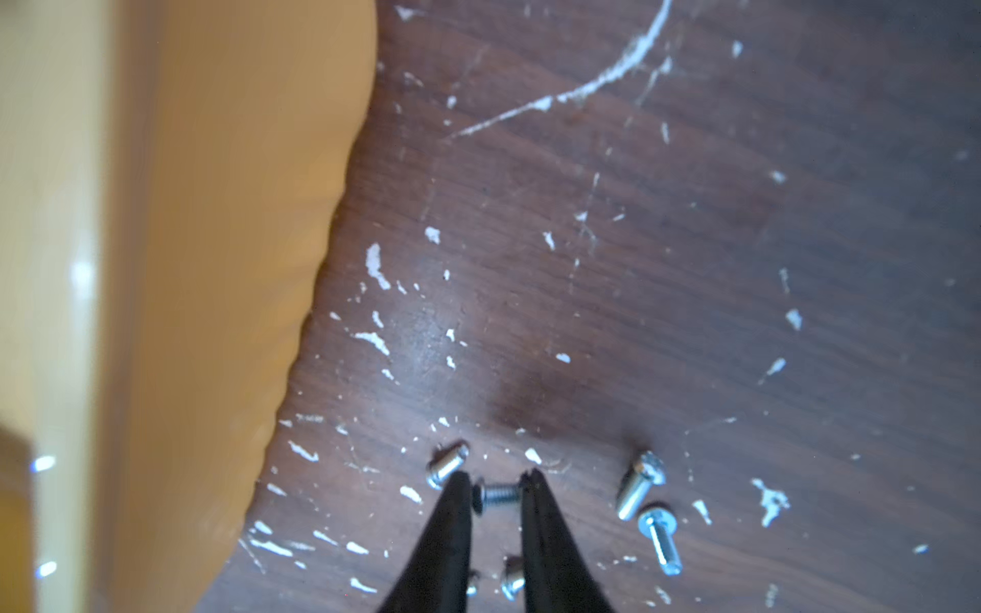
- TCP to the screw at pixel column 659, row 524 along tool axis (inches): 0.3
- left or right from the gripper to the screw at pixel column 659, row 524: right
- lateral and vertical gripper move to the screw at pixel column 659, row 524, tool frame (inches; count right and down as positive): 2.1, 0.9
